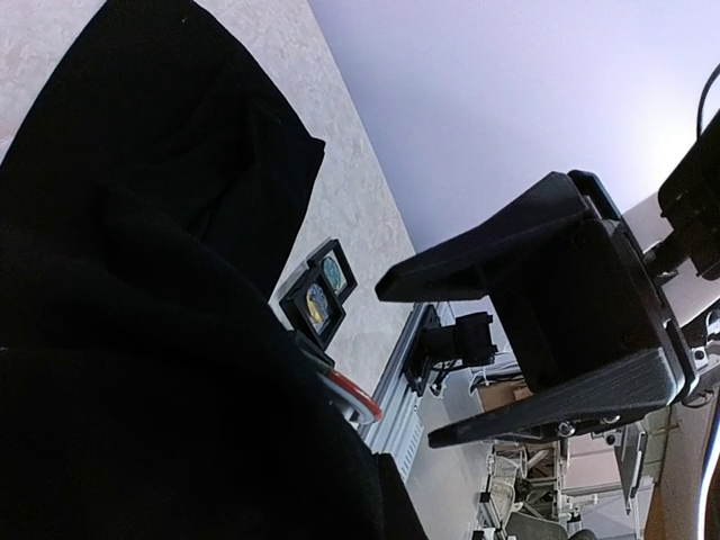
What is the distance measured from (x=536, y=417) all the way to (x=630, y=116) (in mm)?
710

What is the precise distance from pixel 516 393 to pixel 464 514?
32.9cm

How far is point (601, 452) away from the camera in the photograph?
3176mm

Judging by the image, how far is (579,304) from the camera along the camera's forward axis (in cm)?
13.5

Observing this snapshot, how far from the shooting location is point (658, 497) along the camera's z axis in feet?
9.837

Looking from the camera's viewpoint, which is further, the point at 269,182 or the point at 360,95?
the point at 360,95

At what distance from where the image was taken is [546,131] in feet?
2.081

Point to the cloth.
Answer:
(135, 338)

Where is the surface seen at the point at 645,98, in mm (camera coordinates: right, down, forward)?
(514, -302, 531)

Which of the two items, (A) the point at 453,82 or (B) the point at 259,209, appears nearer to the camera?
(B) the point at 259,209

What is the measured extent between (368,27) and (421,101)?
183 mm

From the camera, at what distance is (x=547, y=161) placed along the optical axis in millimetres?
657

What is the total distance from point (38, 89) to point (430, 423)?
0.697 meters

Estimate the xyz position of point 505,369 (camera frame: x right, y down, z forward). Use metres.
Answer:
(0.356, 0.248, 0.887)

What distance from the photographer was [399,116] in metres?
0.723

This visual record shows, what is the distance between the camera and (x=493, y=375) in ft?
2.985

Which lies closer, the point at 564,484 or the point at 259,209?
the point at 259,209

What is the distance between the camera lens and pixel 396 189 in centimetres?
79.3
